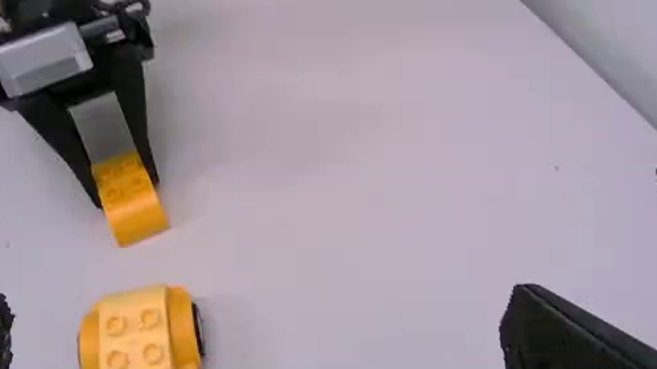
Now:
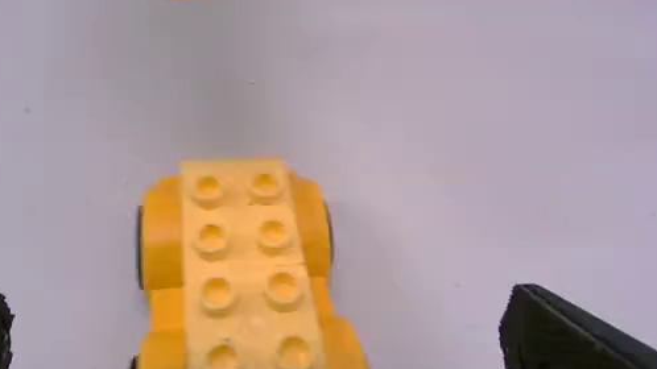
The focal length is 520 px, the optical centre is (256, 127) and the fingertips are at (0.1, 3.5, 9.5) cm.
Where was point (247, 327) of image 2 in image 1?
out of view
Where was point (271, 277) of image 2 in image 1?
out of view
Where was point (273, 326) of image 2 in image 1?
out of view
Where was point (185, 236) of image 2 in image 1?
[100, 358]
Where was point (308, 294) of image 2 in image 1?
out of view
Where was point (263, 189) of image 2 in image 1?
[146, 320]
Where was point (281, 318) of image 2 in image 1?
out of view
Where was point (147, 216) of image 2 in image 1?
[82, 337]
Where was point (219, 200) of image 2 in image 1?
[120, 332]
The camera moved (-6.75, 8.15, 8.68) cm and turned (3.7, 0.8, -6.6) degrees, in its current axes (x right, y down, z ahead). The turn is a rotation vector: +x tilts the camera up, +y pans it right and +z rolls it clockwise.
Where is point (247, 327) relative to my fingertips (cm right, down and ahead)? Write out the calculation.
In image 1: out of view, so can't triangulate
Estimated depth ≈ 12.1 cm
Right of the camera = (x - centre x) * depth / focal length = (247 - 256) * 12.1 / 520 = -0.2 cm
Down from the camera = (y - centre y) * depth / focal length = (327 - 127) * 12.1 / 520 = 4.7 cm
Offset = (right, down, depth) - fingertips = (-0.2, 4.7, 12.1) - (0.1, 3.5, 9.5) = (-0.3, 1.2, 2.6) cm
Would closing now pinch that exact spot? no
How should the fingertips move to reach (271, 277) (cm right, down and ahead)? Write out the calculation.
In image 1: out of view, so can't triangulate
Estimated depth ≈ 12.8 cm
Right of the camera = (x - centre x) * depth / focal length = (271 - 256) * 12.8 / 520 = 0.4 cm
Down from the camera = (y - centre y) * depth / focal length = (277 - 127) * 12.8 / 520 = 3.7 cm
Offset = (right, down, depth) - fingertips = (0.4, 3.7, 12.8) - (0.1, 3.5, 9.5) = (0.3, 0.2, 3.3) cm
Would closing now pinch that exact spot? no
